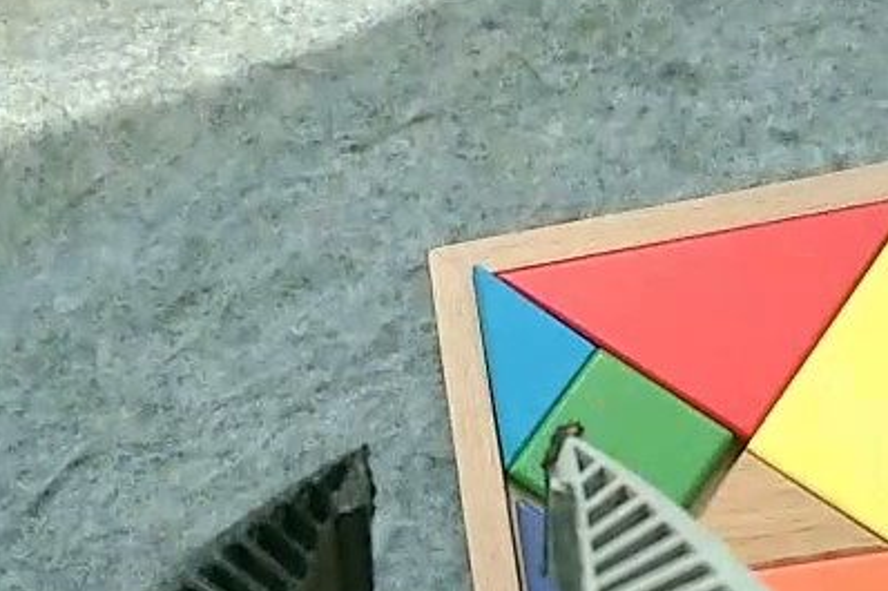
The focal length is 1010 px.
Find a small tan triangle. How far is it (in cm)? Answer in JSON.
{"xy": [770, 518], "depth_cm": 20.9}
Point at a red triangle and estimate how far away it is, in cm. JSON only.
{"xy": [717, 315], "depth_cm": 22.6}
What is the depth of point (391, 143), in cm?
26.5
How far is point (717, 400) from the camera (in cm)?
21.9
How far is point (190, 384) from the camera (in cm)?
25.4
